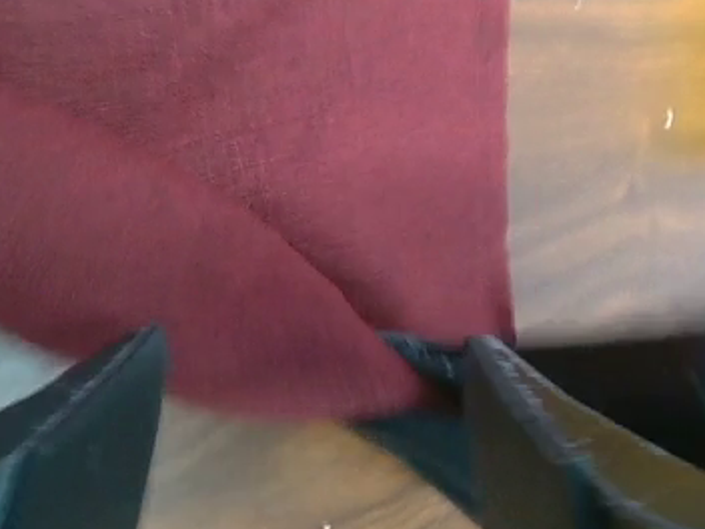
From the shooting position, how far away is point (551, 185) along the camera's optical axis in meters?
0.319

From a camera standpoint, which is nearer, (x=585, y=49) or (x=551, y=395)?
(x=551, y=395)

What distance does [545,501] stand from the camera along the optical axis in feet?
0.305

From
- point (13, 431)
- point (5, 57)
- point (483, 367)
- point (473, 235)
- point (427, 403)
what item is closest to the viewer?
point (13, 431)

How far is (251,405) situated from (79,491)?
107 millimetres

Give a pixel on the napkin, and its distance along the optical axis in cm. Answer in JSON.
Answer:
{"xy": [203, 135], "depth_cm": 19.9}

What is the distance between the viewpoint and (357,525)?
279 millimetres

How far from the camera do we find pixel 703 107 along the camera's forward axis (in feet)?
1.323

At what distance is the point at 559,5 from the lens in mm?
295

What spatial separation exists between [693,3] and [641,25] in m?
0.053

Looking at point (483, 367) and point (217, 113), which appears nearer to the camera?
point (483, 367)

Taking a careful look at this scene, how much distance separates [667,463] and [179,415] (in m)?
0.153

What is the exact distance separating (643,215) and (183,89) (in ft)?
0.872

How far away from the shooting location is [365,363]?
213mm

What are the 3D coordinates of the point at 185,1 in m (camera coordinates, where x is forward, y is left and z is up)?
(0.186, 0.041, 0.064)

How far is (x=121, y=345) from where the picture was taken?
0.133 m

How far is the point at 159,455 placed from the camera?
214 millimetres

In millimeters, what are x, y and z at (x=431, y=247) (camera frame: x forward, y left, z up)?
(272, -27, 6)
